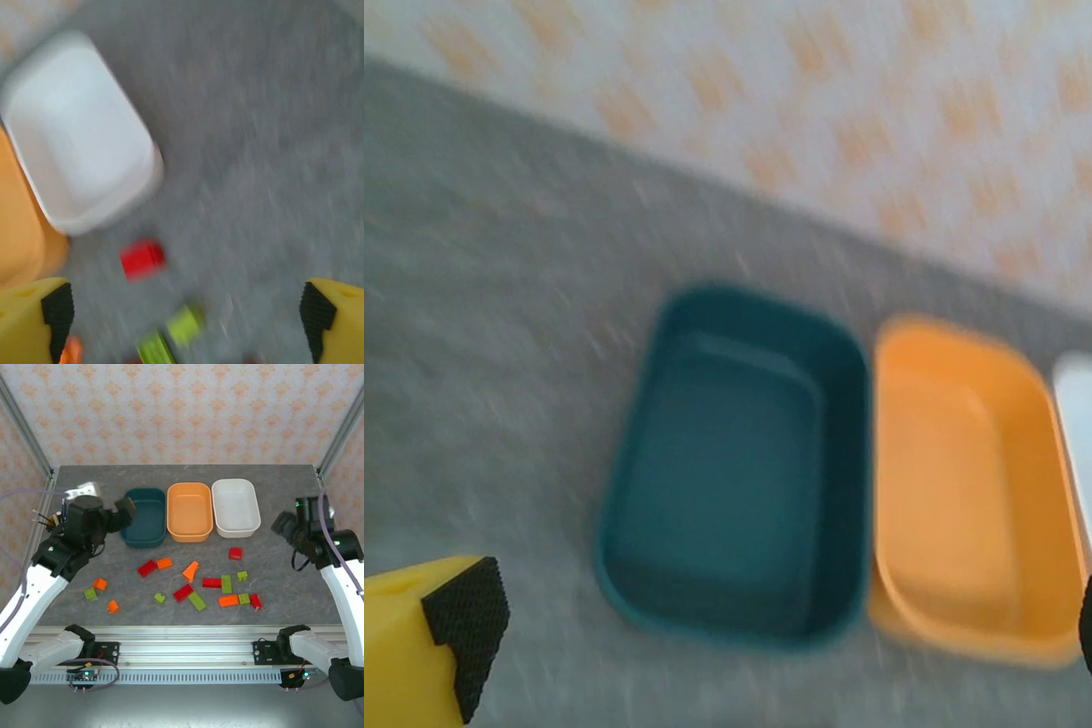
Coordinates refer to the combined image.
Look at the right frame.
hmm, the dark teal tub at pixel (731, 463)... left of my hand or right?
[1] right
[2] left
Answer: [2]
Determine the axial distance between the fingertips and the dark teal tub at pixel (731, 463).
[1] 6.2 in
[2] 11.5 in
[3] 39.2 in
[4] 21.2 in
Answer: [2]
